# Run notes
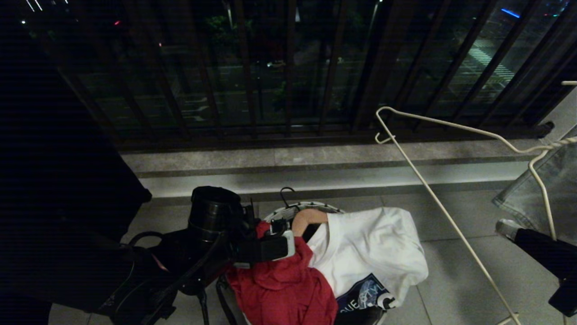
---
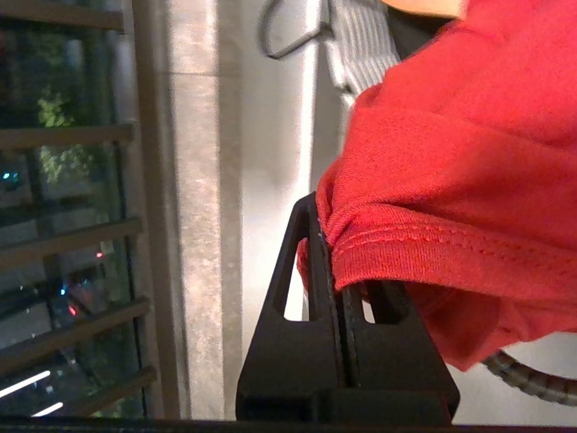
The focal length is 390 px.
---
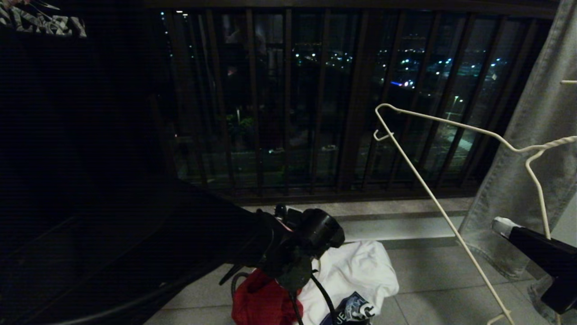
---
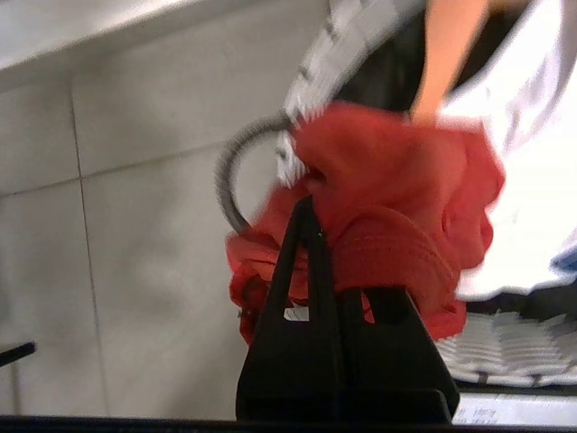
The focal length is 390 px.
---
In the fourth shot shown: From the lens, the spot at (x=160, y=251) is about 82.9 cm away.
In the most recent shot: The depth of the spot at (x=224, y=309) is 77.4 cm.
